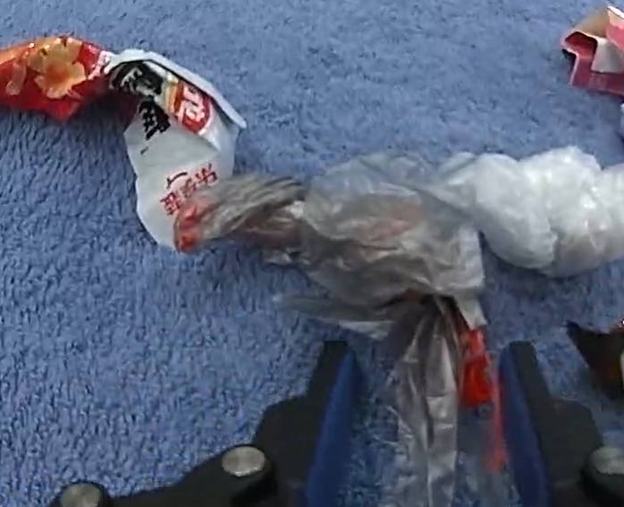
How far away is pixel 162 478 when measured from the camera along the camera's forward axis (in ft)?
0.367

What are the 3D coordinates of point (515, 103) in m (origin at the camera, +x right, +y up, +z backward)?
(0.081, 0.060, -0.206)

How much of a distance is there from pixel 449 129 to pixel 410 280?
0.288 ft

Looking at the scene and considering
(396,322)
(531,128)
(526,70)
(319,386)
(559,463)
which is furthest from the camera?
(526,70)

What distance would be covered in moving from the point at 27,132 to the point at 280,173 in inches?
3.41

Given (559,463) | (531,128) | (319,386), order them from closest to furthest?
(559,463) < (319,386) < (531,128)

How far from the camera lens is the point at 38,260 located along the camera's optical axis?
0.138m

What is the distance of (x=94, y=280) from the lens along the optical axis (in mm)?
137

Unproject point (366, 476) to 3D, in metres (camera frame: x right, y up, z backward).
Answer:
(0.010, -0.051, -0.118)

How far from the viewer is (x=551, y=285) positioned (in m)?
0.154

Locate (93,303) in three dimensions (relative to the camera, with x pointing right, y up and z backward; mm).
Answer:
(-56, -13, -133)

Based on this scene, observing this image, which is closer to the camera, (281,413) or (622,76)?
(281,413)

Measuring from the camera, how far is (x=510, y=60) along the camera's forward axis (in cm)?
22.5

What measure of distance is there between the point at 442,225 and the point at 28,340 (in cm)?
10.7

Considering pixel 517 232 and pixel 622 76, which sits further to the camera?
pixel 622 76

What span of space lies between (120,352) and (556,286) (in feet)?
0.405

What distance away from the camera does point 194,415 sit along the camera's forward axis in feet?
0.399

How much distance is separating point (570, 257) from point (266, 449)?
0.101m

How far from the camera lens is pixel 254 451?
0.085m

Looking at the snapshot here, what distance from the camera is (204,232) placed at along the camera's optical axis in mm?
133

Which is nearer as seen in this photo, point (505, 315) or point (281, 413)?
point (281, 413)

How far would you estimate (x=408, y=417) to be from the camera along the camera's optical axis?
0.118m

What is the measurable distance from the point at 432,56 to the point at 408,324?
0.136 m
